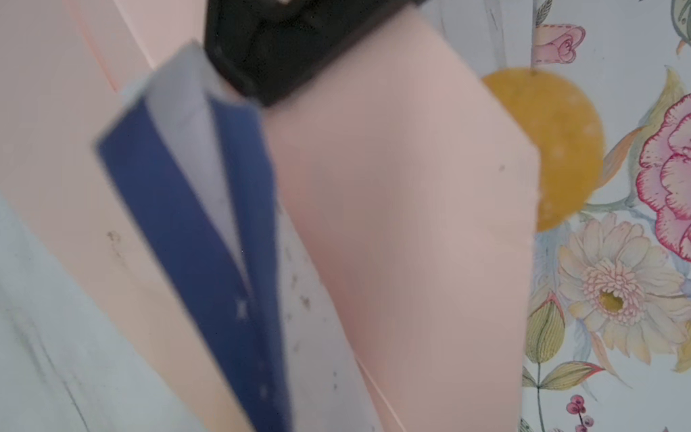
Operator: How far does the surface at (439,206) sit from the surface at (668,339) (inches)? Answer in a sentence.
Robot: Taking depth into account, the surface at (668,339) and the surface at (439,206) are 17.7 inches apart.
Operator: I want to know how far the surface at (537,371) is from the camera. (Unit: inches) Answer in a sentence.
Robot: Along the camera's viewing axis, the surface at (537,371) is 19.6 inches out.
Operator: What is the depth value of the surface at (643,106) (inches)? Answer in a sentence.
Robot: Measured from the camera, the surface at (643,106) is 18.8 inches away.
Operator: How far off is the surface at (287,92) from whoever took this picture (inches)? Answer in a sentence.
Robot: From the viewpoint of this photo, the surface at (287,92) is 3.4 inches away.
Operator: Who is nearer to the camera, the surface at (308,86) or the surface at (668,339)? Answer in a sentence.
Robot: The nearer to the camera, of the surface at (308,86) and the surface at (668,339), is the surface at (308,86).
